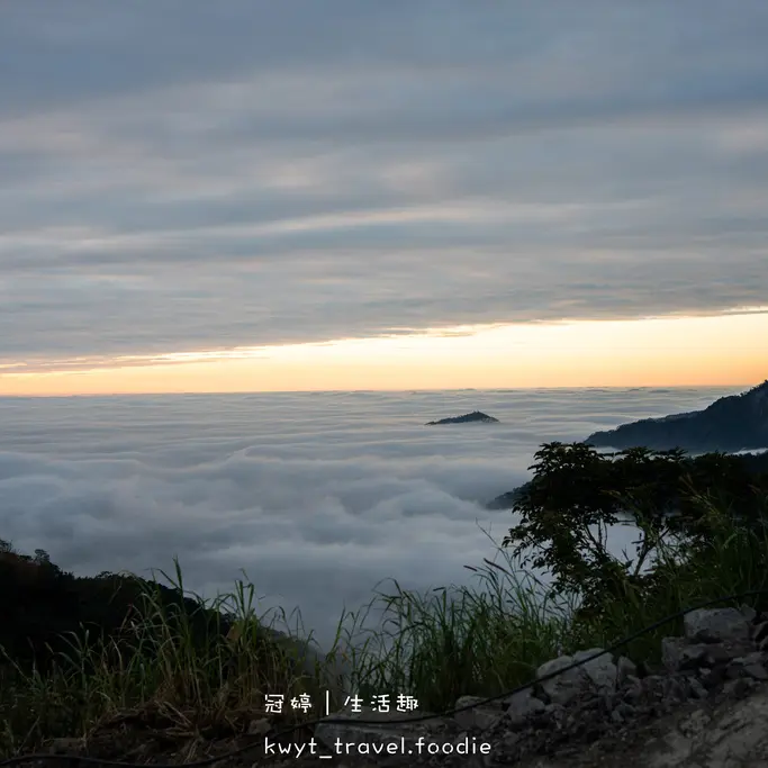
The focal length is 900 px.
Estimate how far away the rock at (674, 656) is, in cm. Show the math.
Edges: (673, 636), (673, 671)
True size ≈ 15.2 cm
Apparent size = 671 - 636 = 35 px
Distance = focal length × true size / apparent size = 900 × 15.2 / 35 = 390.9 cm
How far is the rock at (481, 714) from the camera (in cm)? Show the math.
Edges: (454, 718), (503, 718)
True size ≈ 22.1 cm
Apparent size = 503 - 454 = 49 px
Distance = focal length × true size / apparent size = 900 × 22.1 / 49 = 405.9 cm
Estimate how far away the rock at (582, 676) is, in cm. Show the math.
Edges: (541, 687), (617, 666)
True size ≈ 35.0 cm
Apparent size = √((617 - 541)² + (687 - 666)²) = 79 px
Distance = focal length × true size / apparent size = 900 × 35.0 / 79 = 398.7 cm
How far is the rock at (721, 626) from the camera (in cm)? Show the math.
Edges: (683, 626), (751, 624)
True size ≈ 30.9 cm
Apparent size = √((751 - 683)² + (626 - 624)²) = 68 px
Distance = focal length × true size / apparent size = 900 × 30.9 / 68 = 409.0 cm
